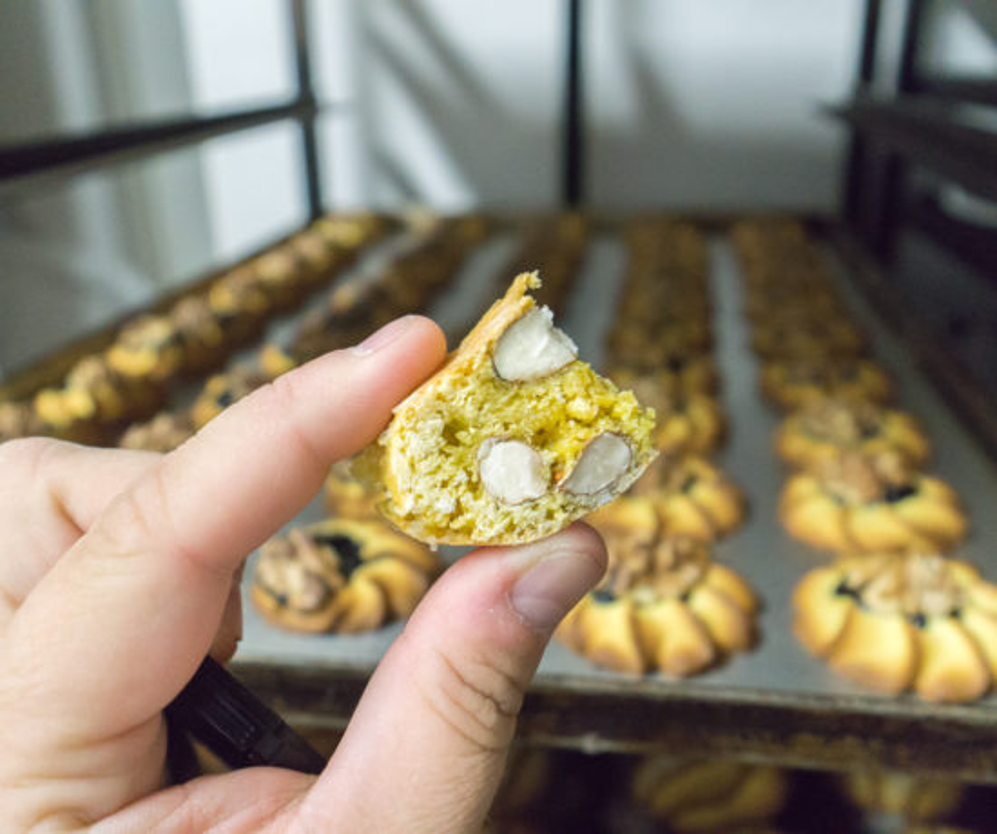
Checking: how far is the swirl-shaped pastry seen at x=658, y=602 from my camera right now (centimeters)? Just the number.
42.6
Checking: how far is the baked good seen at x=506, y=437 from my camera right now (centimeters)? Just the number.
25.9
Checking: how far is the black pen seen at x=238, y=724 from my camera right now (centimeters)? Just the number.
26.3
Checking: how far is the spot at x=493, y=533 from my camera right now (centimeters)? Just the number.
25.5
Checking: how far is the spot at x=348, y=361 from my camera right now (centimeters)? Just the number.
24.2
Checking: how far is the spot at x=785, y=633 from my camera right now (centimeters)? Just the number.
42.5
